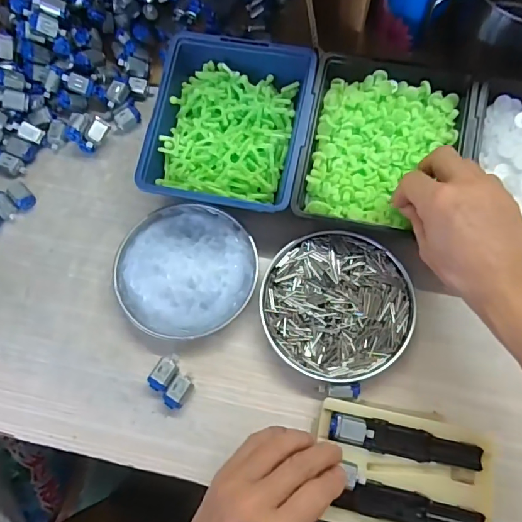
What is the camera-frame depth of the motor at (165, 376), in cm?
38.3
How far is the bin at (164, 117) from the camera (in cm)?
42.2
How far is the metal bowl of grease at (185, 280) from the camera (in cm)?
40.9
